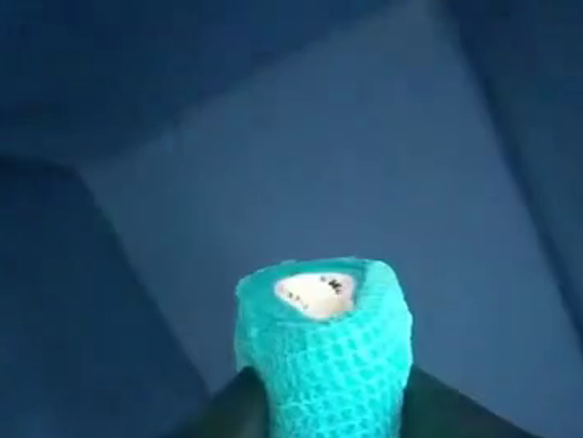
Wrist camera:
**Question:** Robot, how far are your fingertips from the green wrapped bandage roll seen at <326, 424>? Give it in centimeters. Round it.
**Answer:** 2

